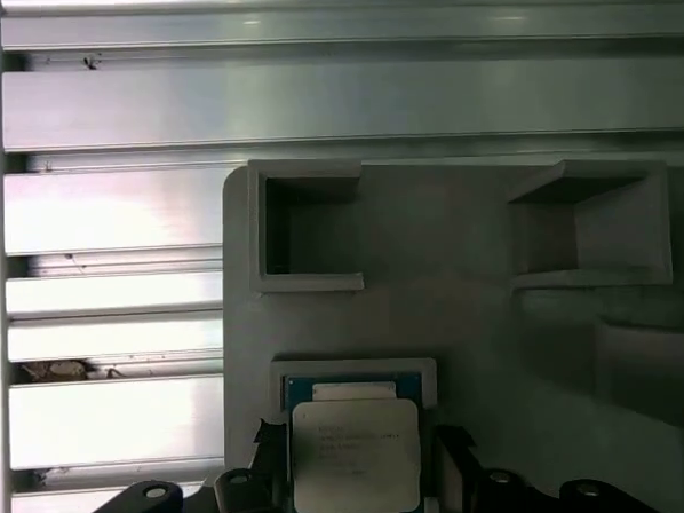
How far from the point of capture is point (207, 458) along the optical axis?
16.7 centimetres

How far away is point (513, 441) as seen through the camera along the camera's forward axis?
0.556 feet

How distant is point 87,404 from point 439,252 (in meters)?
0.144

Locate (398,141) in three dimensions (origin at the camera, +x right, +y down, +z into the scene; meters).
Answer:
(0.022, -0.045, 0.181)

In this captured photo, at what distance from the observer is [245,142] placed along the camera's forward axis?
0.175 meters

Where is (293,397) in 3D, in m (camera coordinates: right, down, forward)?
(-0.017, 0.048, 0.153)

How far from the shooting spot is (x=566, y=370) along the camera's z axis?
172 mm

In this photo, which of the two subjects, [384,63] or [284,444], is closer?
[284,444]

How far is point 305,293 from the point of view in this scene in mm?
167

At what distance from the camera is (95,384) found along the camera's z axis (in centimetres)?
16.6

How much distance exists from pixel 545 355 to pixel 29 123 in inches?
8.51

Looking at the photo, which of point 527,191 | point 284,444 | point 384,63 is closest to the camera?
point 284,444

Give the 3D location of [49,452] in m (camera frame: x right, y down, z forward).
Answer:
(-0.109, 0.073, 0.163)

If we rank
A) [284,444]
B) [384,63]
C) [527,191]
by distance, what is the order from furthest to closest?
1. [384,63]
2. [527,191]
3. [284,444]

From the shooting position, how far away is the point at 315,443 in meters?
0.150

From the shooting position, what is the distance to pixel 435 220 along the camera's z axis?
0.564ft

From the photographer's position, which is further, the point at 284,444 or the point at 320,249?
the point at 320,249

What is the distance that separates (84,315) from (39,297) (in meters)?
0.018

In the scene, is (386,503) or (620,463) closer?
(386,503)

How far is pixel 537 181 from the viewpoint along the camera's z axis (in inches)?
6.05

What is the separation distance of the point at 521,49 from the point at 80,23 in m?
0.175

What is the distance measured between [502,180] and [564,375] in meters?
0.078

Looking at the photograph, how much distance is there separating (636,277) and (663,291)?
0.056 meters
